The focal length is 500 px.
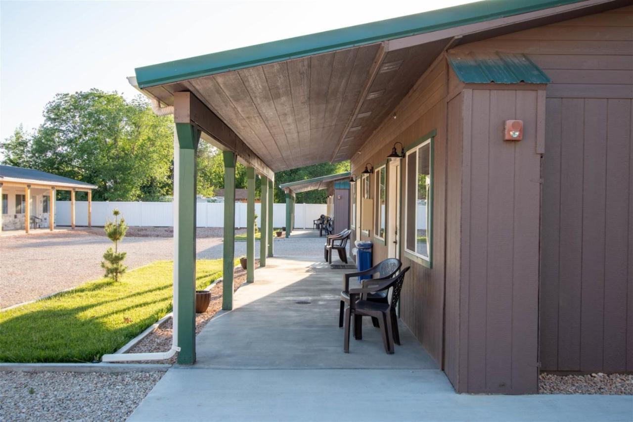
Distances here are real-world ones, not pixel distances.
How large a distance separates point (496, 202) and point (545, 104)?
829 mm

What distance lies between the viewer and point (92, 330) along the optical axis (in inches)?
223

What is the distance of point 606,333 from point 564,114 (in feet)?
5.90

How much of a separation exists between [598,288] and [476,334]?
1.20 metres

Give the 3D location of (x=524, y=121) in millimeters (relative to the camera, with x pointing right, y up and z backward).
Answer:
(1505, 648, -3641)

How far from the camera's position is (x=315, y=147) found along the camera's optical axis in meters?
9.95

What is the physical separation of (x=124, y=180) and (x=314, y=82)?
107ft

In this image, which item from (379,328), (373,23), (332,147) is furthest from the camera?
(332,147)

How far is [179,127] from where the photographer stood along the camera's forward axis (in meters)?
4.22

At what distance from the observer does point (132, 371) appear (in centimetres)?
426

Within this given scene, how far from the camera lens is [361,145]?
1104 centimetres

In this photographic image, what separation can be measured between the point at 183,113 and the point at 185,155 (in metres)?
0.38

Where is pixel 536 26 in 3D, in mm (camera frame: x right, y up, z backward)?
(1768, 1480, -4035)

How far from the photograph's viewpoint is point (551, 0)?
12.2 ft

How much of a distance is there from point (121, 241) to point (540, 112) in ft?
63.1

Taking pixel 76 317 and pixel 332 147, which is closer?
pixel 76 317

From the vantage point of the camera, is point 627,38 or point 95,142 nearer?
point 627,38

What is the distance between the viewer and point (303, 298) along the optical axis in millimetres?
7746

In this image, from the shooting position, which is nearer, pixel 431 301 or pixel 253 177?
pixel 431 301

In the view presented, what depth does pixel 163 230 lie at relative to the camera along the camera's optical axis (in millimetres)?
27203

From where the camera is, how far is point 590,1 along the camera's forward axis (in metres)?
3.79

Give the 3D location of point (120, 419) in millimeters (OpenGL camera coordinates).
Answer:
(-1288, -1371, -3312)

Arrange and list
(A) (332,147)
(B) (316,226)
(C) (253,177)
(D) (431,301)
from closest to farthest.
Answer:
(D) (431,301), (C) (253,177), (A) (332,147), (B) (316,226)
